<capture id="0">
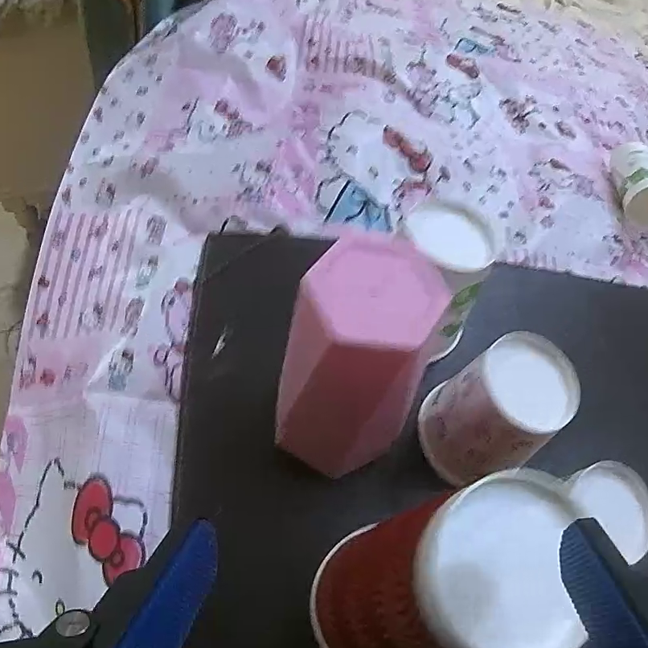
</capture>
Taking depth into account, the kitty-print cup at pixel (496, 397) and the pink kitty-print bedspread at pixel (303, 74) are 0.401 meters apart.
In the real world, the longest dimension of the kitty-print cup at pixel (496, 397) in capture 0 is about 0.096 meters.
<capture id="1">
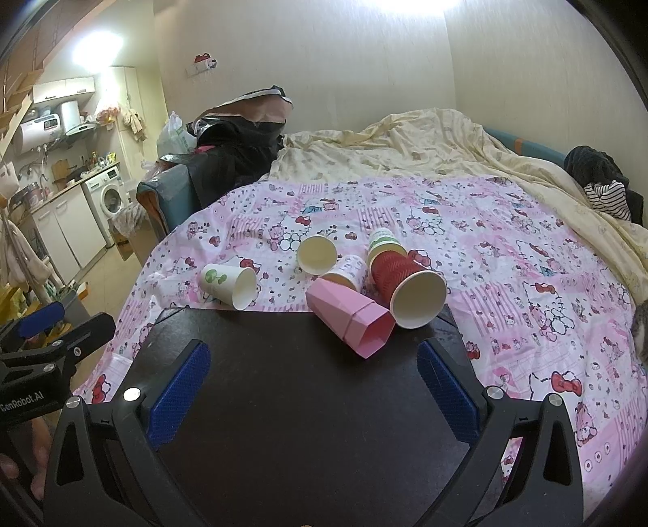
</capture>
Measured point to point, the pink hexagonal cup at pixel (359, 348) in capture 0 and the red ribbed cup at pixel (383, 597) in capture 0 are 0.081 meters apart.
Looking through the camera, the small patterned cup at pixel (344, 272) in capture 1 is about 0.359 meters away.
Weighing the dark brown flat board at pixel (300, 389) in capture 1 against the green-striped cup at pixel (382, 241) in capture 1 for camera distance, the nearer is the dark brown flat board.
